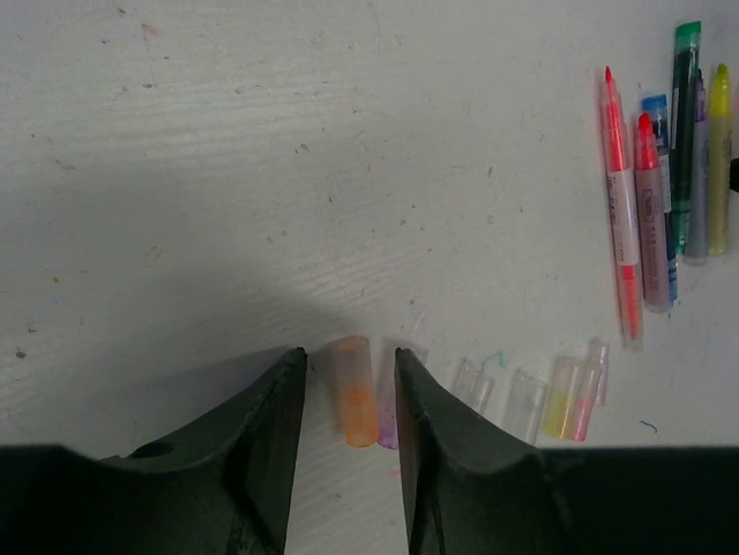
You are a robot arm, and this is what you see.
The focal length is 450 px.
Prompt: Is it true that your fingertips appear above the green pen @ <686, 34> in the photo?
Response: No.

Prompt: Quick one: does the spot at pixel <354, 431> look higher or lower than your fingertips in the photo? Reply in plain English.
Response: In the photo, the spot at pixel <354, 431> appears lower than the fingertips.

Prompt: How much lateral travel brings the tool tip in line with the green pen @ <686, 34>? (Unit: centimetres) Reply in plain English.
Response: In the left-right direction, the green pen @ <686, 34> is displaced from the claw by 15.8 centimetres to the right.

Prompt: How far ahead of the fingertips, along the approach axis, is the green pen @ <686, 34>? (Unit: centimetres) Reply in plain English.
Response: Counting only the direction the gripper points, the green pen @ <686, 34> is ahead of the jaw tips by 15.0 centimetres.

